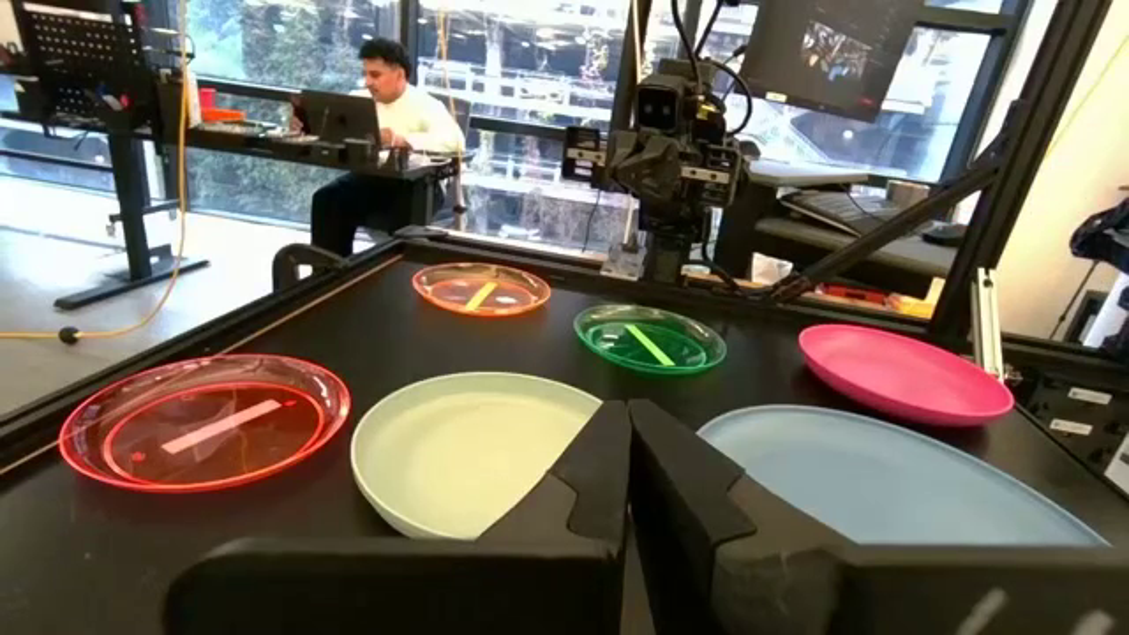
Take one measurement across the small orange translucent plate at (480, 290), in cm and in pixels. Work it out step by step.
Physical size ~ 15.7 cm
Edge pixels: (417, 290), (549, 290)
Size in the image = 549 - 417 = 132 px
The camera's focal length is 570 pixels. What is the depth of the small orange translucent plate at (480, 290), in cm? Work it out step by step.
Distance = focal length * physical size / size in the image = 570 * 15.7 / 132 = 67.8 cm
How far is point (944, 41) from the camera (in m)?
2.747
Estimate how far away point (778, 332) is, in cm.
70.4
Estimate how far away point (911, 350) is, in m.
0.648
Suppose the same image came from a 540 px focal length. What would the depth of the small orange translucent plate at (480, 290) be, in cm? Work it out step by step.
Distance = focal length * physical size / size in the image = 540 * 15.7 / 132 = 64.2 cm
